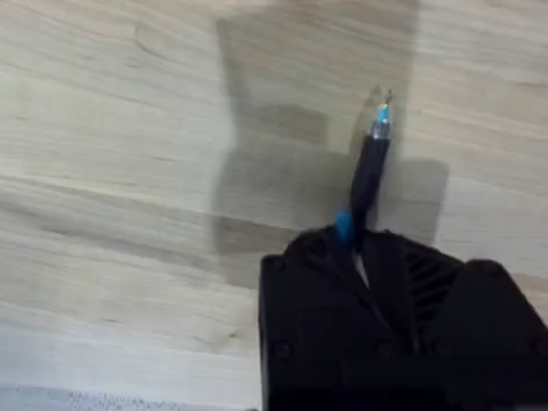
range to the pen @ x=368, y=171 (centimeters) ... 18.3
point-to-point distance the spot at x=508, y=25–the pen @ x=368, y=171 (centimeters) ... 7.9
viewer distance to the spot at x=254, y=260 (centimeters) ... 21.3
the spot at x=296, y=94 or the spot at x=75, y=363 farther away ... spot at x=75, y=363
